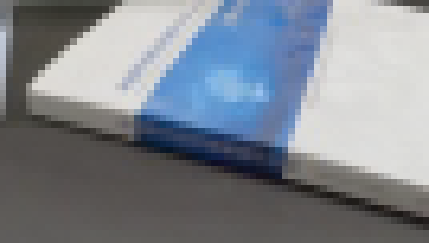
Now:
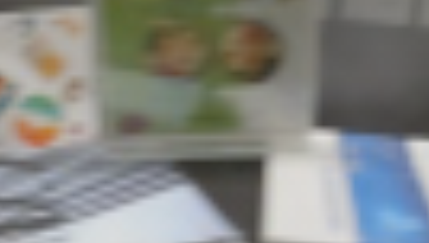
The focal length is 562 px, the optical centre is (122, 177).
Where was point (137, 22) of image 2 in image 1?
out of view
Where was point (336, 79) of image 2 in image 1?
out of view
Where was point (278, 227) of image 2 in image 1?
[54, 76]
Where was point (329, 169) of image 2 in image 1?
[188, 18]
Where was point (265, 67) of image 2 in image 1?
out of view
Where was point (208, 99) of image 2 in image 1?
out of view
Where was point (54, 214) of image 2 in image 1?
out of view
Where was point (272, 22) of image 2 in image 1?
out of view
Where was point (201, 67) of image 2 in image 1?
out of view
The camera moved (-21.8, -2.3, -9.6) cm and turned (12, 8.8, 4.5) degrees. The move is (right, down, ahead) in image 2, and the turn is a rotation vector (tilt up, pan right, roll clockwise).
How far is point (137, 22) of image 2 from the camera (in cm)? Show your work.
Match in image 1: out of view, so can't triangulate
Depth: about 50.7 cm
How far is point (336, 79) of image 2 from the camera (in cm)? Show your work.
Match in image 1: out of view, so can't triangulate
Depth: about 60.3 cm
